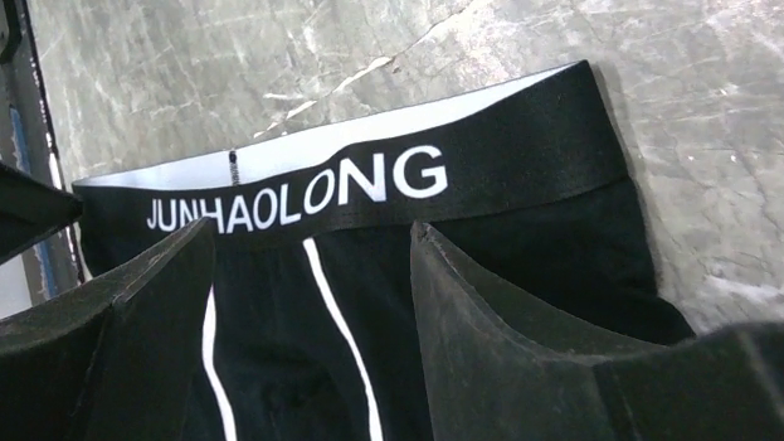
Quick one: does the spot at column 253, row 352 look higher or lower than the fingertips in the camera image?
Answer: lower
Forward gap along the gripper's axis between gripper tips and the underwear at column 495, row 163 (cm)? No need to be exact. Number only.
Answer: 2
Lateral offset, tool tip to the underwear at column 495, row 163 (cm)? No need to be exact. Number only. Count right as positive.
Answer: 5
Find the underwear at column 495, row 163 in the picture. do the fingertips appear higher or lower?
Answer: lower
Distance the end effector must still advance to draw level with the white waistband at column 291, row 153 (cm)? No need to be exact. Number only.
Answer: 7
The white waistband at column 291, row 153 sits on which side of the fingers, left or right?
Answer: left
